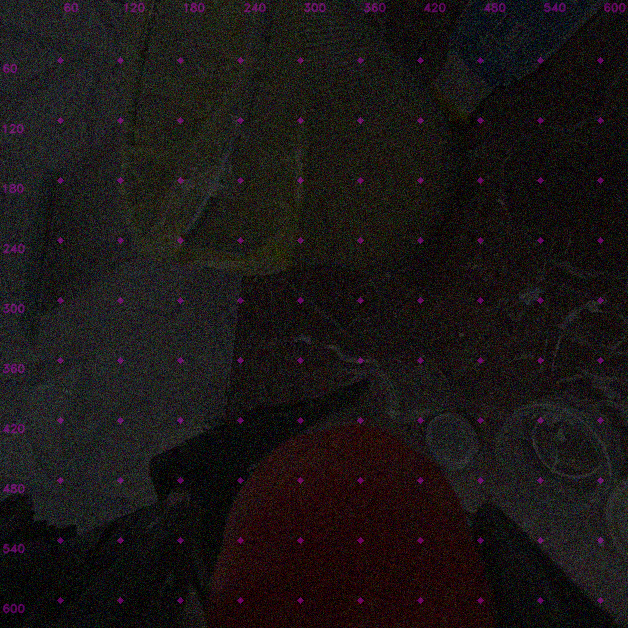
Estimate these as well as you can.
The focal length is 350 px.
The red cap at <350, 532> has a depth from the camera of 67 millimeters.
